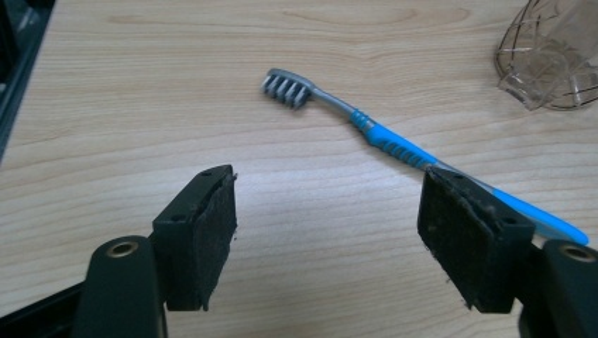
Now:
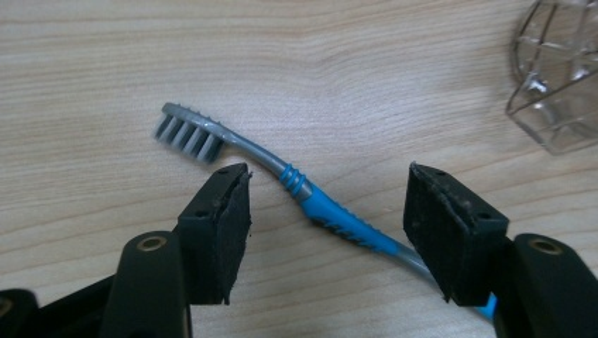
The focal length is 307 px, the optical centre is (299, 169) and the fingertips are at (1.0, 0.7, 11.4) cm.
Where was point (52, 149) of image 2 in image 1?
[184, 96]
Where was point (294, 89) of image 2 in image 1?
[353, 72]
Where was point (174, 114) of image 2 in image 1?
[277, 74]
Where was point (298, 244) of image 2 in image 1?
[362, 163]
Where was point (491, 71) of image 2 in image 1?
[483, 71]
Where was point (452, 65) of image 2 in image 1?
[456, 66]
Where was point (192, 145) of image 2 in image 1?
[290, 93]
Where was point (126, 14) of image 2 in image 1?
[237, 23]
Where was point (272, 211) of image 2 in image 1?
[342, 142]
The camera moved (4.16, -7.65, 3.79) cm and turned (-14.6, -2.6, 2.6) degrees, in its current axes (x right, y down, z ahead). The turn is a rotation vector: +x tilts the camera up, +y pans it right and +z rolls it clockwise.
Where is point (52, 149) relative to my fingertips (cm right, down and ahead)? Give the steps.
In image 1: (184, 96)
Lens distortion: small
With the camera's turn undone = (184, 96) rotated by (14.6, 2.6, -2.6) degrees = (184, 14)
Parallax in y = 14 − 149 = -135 px
Pixels from centre = 14 − 169 = -155 px
Depth = (focal length × move down − pixels from centre × move ahead) ÷ parallax = (307 × (-7.65) − (-155) × 3.79) ÷ (-135) = (-2348.55 − (-587.45)) ÷ (-135) = -1761.1 ÷ (-135) = 13.0 cm
Right of the camera = (x − centre x) × depth ÷ focal length = (52 − 299) × 13.0 ÷ 307 = -10.5 cm
Down from the camera = (y − centre y) × depth ÷ focal length = (149 − 169) × 13.0 ÷ 307 = -0.8 cm
Offset = (right, down, depth) − fingertips = (-10.5, -0.8, 13.0) − (1.0, 0.7, 11.4) = (-11.5, -1.5, 1.6) cm
Between the fingers? no
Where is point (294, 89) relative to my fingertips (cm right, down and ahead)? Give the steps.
In image 1: (353, 72)
Lens distortion: small
With the camera's turn undone = (353, 72) rotated by (14.6, 2.6, -2.6) degrees = (368, -29)
Parallax in y = -29 − 89 = -118 px
Pixels from centre = -29 − 169 = -198 px
Depth = (focal length × move down − pixels from centre × move ahead) ÷ parallax = (307 × (-7.65) − (-198) × 3.79) ÷ (-118) = (-2348.55 − (-750.42)) ÷ (-118) = -1598.13 ÷ (-118) = 13.5 cm
Right of the camera = (x − centre x) × depth ÷ focal length = (294 − 299) × 13.5 ÷ 307 = -0.2 cm
Down from the camera = (y − centre y) × depth ÷ focal length = (89 − 169) × 13.5 ÷ 307 = -3.5 cm
Offset = (right, down, depth) − fingertips = (-0.2, -3.5, 13.5) − (1.0, 0.7, 11.4) = (-1.2, -4.2, 2.1) cm
Between the fingers? no
